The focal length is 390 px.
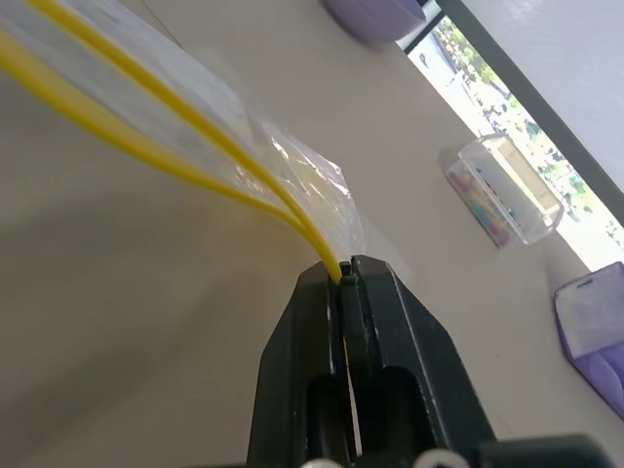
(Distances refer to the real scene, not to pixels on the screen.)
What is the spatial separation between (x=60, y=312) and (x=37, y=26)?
0.249 ft

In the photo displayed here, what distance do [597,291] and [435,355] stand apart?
334 millimetres

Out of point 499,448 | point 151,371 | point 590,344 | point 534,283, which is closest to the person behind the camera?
point 499,448

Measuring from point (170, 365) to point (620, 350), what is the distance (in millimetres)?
332

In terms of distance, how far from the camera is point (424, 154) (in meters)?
0.359

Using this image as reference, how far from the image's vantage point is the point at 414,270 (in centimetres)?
23.2

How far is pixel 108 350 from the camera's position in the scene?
0.094 m

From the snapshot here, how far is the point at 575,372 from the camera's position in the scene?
0.333 m

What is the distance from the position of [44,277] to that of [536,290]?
1.363 feet

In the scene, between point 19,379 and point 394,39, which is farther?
point 394,39

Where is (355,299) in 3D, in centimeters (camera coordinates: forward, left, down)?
(7.5, -0.9, 1.3)

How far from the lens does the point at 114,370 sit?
93mm

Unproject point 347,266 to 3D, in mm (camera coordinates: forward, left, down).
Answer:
(92, -10, 8)

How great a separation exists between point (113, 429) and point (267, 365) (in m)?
0.046

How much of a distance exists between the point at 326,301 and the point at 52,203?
0.080 metres

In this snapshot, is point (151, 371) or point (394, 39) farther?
point (394, 39)

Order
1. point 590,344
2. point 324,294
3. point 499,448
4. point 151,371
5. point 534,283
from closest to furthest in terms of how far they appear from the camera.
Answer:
point 499,448
point 324,294
point 151,371
point 590,344
point 534,283

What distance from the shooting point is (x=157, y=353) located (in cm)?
10.1

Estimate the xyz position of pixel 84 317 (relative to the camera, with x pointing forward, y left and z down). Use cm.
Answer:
(9.4, 5.5, 2.1)

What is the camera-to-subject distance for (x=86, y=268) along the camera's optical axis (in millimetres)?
100

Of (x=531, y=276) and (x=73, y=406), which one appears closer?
(x=73, y=406)

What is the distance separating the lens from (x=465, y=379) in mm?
62

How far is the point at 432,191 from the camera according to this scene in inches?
12.78
